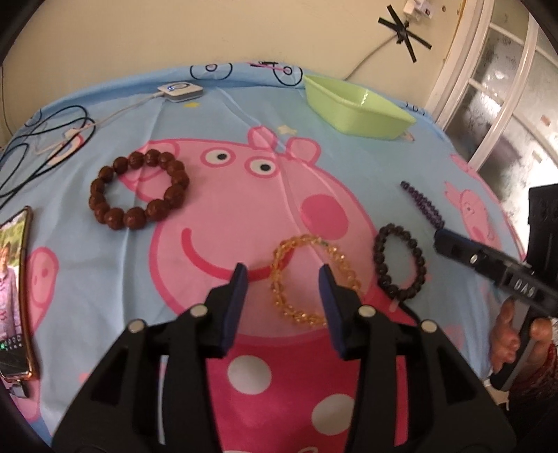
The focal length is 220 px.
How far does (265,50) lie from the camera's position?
1.123 ft

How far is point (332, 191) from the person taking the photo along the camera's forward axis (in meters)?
0.197

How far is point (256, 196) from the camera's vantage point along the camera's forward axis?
0.570 feet

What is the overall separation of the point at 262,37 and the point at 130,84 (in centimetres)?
27.7

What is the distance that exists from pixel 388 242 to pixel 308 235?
0.075 m

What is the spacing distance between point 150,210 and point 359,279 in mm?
156

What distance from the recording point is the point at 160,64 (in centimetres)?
28.6

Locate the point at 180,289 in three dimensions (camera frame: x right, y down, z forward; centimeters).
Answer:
(-6.0, 4.1, 11.4)

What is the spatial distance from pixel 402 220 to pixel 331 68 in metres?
0.424

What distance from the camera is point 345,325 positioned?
74 millimetres

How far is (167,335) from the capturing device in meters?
0.067

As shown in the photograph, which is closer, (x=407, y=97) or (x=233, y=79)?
(x=233, y=79)

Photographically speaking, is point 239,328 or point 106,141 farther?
point 106,141

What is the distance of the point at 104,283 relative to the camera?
99mm

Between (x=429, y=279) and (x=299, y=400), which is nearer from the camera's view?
(x=299, y=400)

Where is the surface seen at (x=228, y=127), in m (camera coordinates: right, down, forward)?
(-0.064, -0.113, 0.237)

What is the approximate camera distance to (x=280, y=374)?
0.096 m

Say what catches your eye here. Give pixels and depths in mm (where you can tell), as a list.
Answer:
- amber bracelet [279,296]
- cartoon-pig bedsheet [105,265]: 106 mm
- white charger [180,92]: 278 mm
- phone [14,296]
- black bracelet [380,265]
- light green tub [356,108]: 245 mm
